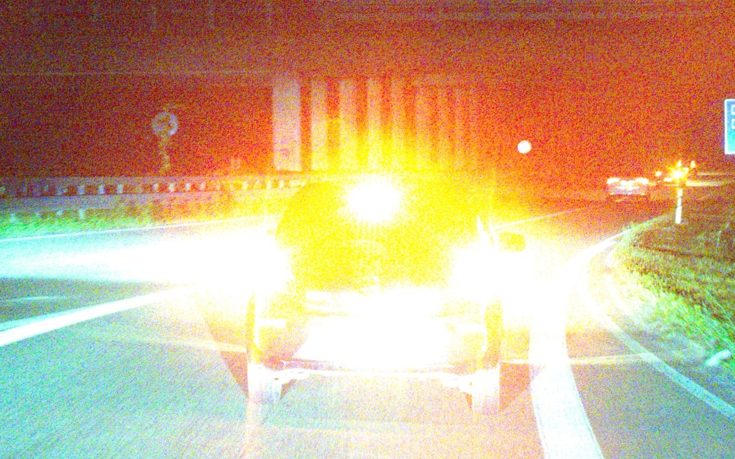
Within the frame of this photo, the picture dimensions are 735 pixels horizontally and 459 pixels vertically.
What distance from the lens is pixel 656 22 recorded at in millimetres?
69168

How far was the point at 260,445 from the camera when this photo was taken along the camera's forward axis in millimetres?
10775

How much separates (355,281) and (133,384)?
11.3ft

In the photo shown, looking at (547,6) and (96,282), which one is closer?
(96,282)

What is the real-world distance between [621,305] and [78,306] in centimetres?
695

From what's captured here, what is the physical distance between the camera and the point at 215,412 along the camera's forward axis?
40.1 feet

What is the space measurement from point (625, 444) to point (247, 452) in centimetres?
239

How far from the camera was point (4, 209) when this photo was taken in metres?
37.0

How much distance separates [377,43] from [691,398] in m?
52.1

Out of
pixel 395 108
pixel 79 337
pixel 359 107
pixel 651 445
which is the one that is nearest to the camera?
pixel 651 445

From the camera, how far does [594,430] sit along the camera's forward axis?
475 inches

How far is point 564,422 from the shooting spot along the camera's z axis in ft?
40.8

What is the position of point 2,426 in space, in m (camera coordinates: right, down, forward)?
(-2.19, 1.18, 11.31)

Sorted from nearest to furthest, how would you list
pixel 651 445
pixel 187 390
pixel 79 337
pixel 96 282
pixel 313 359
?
pixel 313 359 < pixel 651 445 < pixel 187 390 < pixel 79 337 < pixel 96 282

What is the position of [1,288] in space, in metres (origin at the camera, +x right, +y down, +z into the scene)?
(-4.50, 0.72, 23.21)

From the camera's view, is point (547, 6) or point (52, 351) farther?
point (547, 6)

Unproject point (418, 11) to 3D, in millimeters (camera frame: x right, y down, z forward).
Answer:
(1843, -7764, 67960)

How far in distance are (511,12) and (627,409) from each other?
53961 millimetres

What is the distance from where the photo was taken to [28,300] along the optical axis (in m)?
21.4

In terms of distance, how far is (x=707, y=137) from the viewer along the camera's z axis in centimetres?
6149

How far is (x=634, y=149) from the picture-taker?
6215cm

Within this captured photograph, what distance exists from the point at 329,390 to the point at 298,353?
29 cm

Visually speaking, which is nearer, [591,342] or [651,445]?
[651,445]
